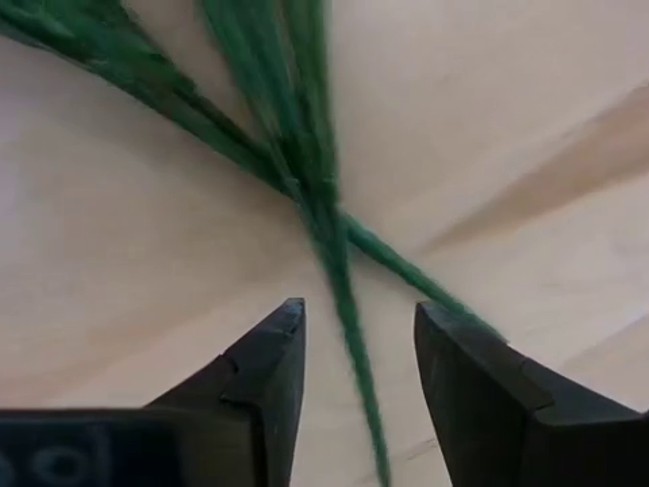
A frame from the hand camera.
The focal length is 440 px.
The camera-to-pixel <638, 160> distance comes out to 12.9 centimetres.
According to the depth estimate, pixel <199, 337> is 11.9 centimetres from the camera.
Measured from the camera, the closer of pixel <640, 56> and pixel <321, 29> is pixel <321, 29>.
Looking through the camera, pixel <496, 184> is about 12.1 centimetres away.
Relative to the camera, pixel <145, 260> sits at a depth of 10.7 centimetres.
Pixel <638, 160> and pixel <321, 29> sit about 10.3 centimetres from each other.
